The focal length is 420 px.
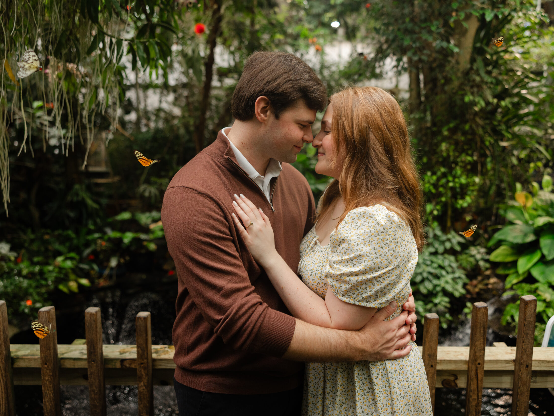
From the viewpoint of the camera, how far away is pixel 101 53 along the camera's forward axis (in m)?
1.68

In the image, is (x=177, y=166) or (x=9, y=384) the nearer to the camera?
(x=9, y=384)

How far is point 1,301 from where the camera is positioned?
5.02ft

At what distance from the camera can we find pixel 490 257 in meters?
3.89

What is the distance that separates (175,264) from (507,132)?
3863mm

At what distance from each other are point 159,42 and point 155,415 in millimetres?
2327

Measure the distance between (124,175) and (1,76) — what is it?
5146 millimetres

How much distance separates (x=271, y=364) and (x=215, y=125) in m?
4.98

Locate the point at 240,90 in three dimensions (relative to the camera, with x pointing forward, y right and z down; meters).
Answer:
(1.38, -0.12, -0.39)

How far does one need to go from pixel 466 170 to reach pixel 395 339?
3226mm

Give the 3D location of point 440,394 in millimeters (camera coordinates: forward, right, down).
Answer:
(2876, 1146, 1298)

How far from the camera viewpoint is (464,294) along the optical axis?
380 centimetres

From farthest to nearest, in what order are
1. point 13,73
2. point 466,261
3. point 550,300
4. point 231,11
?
point 231,11 → point 466,261 → point 550,300 → point 13,73

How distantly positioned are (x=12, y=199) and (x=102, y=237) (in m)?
1.03

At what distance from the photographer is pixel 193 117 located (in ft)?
20.4

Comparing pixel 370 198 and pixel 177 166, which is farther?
pixel 177 166

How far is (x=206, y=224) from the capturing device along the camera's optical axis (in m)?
1.12

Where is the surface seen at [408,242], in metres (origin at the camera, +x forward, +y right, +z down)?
(1.18, 0.38, 0.10)

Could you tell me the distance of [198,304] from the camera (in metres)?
1.15

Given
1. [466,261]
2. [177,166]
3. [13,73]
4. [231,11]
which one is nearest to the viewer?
[13,73]

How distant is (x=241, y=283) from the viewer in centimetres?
112

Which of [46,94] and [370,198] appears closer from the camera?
[370,198]

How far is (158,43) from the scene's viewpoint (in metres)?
1.82
